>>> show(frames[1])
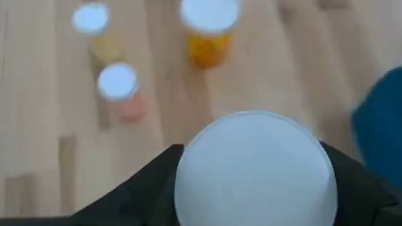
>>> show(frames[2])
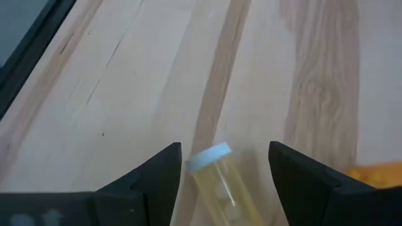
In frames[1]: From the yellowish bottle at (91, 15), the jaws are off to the right as seen in the photo.
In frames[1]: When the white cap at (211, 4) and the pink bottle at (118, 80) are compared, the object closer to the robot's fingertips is the pink bottle.
